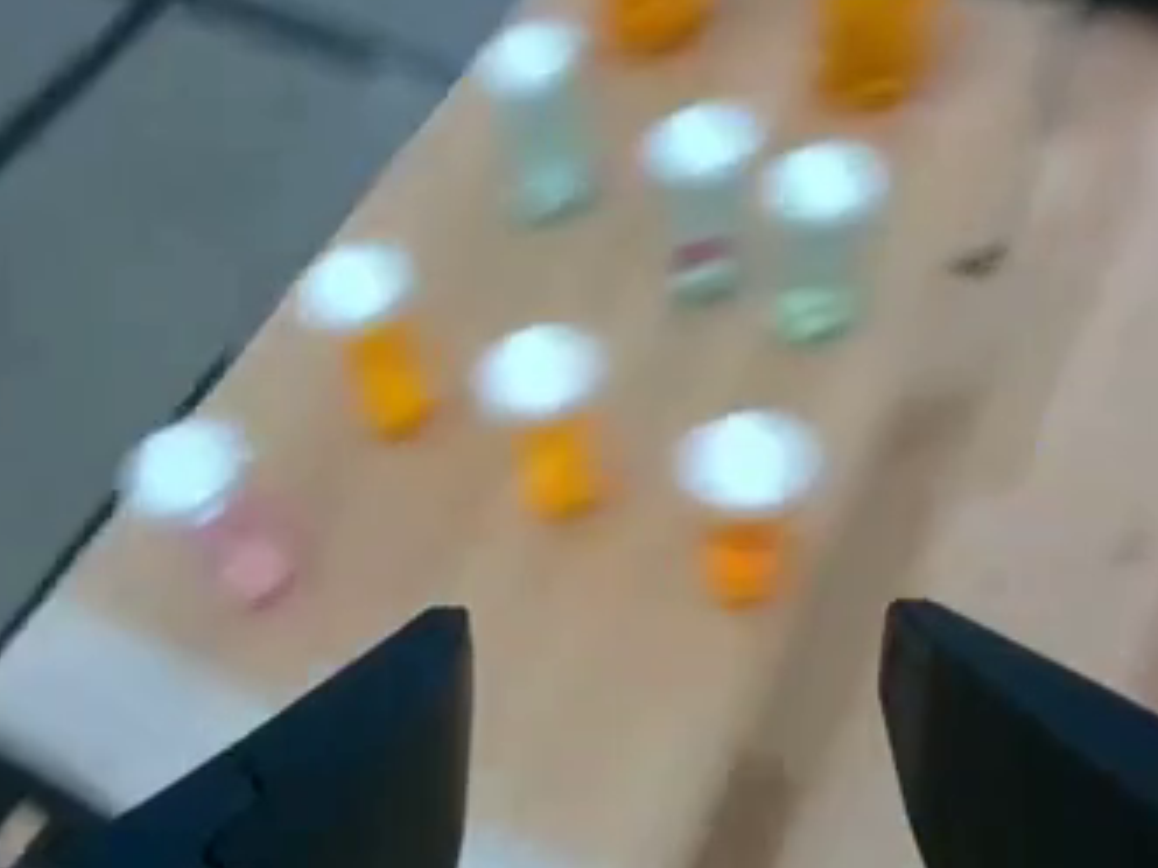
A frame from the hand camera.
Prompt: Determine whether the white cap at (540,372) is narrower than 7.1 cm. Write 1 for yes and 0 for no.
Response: 1

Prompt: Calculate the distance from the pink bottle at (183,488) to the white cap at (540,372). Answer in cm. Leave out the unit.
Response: 9.3

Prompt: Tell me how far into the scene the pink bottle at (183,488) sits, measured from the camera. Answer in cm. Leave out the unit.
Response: 28.0

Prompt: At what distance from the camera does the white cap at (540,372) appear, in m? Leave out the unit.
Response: 0.284

